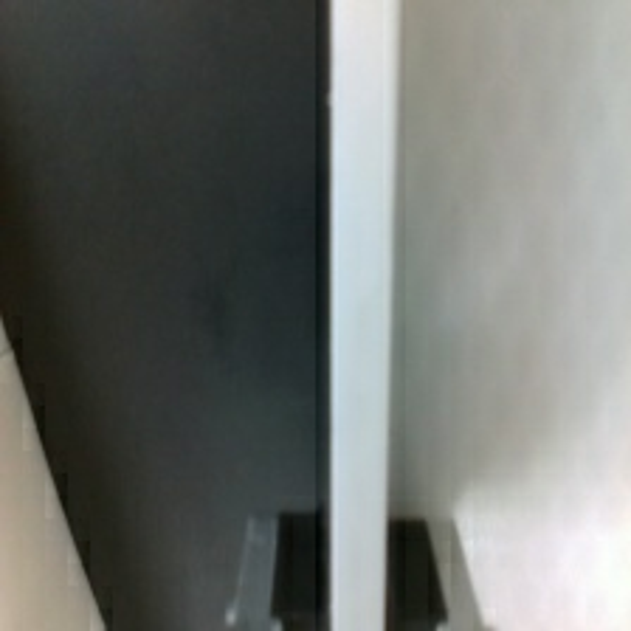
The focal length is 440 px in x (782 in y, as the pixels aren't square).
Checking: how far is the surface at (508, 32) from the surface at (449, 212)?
roughly 1.7cm

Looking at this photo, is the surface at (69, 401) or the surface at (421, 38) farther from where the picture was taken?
the surface at (69, 401)

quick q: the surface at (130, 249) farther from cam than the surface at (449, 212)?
yes

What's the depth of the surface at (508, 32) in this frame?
roughly 6.7cm

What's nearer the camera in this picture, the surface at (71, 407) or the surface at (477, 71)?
the surface at (477, 71)

